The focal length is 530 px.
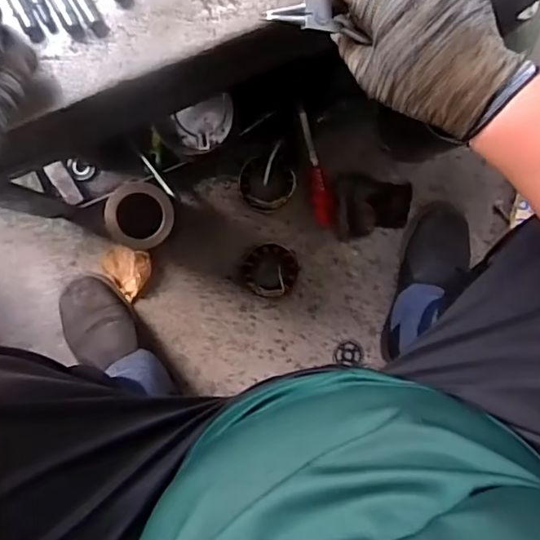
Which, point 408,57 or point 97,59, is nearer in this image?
point 408,57

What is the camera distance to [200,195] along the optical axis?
823mm

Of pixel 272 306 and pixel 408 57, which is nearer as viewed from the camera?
pixel 408 57

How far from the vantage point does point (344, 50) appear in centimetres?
39.3

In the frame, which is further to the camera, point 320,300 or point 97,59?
point 320,300

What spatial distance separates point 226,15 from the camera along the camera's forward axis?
39.6cm

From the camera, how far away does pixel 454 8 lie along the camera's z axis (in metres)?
0.341

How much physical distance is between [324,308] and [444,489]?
0.541 metres

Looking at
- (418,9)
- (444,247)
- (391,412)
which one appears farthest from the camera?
(444,247)

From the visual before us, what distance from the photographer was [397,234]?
86.9 centimetres

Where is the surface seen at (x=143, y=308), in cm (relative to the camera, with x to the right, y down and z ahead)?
(-19.6, 6.0, 82.6)

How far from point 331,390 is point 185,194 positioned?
0.474 meters

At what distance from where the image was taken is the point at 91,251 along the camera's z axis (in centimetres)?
81.9

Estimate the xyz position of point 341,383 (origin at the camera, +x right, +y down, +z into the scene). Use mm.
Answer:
(60, 95, 445)

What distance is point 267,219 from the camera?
2.823ft

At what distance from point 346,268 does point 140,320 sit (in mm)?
334

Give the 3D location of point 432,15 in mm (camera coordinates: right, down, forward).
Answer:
(104, -162, 337)

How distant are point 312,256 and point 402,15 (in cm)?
53.3

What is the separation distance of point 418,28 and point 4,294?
70.5 cm

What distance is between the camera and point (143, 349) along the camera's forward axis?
769 millimetres

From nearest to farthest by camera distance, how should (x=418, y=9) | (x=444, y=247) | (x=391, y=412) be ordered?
(x=418, y=9) < (x=391, y=412) < (x=444, y=247)

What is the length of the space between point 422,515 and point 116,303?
1.838 feet

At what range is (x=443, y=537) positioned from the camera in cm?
27.7
